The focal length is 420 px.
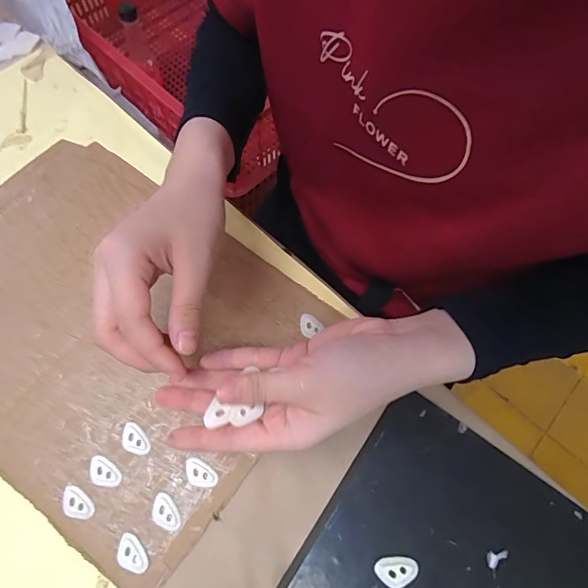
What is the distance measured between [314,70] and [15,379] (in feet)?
1.06

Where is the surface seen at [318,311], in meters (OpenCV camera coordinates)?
(0.020, 0.015, 0.349)

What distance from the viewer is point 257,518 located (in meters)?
0.29

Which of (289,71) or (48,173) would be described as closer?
(289,71)

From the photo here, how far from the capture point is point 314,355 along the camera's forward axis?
24.9cm

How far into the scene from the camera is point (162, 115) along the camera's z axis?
0.80 metres

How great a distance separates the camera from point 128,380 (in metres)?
0.32

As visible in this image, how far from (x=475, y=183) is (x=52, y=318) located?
32.5cm

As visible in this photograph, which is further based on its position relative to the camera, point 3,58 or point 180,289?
point 3,58

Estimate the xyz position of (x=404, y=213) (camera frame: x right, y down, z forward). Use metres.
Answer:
(0.082, -0.060, 0.312)

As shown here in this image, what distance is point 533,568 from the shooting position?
0.869 ft

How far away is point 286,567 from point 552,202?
27.9cm

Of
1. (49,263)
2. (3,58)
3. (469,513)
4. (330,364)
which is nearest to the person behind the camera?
(330,364)

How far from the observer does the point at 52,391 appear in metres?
0.32

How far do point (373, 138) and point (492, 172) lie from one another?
9.1cm

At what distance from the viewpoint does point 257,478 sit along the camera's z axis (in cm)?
30.0

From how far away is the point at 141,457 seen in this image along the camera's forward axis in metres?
0.30

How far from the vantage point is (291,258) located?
36.9cm

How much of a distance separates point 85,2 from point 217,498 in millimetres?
1077

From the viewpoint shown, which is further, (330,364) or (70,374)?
(70,374)

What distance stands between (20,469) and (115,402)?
74mm

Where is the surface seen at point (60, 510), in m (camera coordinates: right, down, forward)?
(-0.159, 0.147, 0.285)

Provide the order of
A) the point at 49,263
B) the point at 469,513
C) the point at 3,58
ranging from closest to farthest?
the point at 469,513 → the point at 49,263 → the point at 3,58
